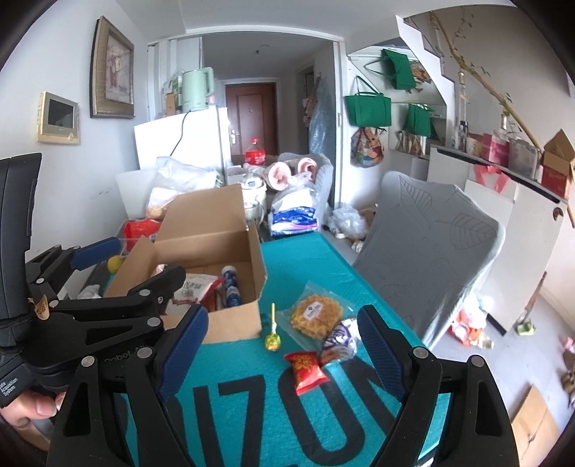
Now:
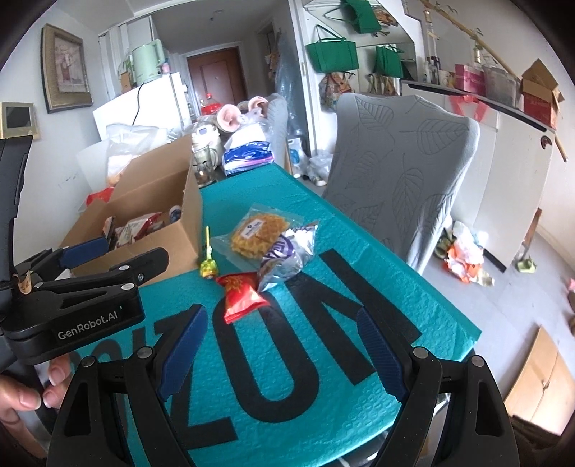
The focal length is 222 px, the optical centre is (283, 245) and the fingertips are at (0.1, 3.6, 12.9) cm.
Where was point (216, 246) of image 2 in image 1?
[279, 322]
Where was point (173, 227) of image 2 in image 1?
[249, 307]
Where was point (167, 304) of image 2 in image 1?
[230, 368]
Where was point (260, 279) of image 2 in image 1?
[323, 359]
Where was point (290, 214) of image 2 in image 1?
[343, 299]
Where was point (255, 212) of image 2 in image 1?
[311, 291]
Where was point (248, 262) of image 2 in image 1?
[308, 340]
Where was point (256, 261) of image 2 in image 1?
[315, 340]
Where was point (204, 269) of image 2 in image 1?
[271, 343]
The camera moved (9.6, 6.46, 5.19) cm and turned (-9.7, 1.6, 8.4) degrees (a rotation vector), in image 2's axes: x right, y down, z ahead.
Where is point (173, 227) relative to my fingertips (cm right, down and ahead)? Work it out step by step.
Same point in image 1: (249, 307)
Lens distortion: too large to triangulate
Estimated depth ≈ 26.3 cm
Right of the camera ≈ -14.3 cm
Down from the camera ≈ -2.3 cm
Offset = (right, down, depth) − fingertips = (-14.3, -2.3, 26.3) − (0.1, 3.6, 12.9) = (-14.4, -5.9, 13.4) cm
If I closed now, would that point be between the fingertips? no
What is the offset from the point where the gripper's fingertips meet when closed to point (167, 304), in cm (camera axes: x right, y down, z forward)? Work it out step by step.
Same point in image 1: (230, 368)
Lens distortion: too large to triangulate
Estimated depth ≈ 26.9 cm
Right of the camera ≈ -16.1 cm
Down from the camera ≈ 8.3 cm
Offset = (right, down, depth) − fingertips = (-16.1, 8.3, 26.9) − (0.1, 3.6, 12.9) = (-16.2, 4.7, 14.0) cm
If I closed now, would that point be between the fingertips? no
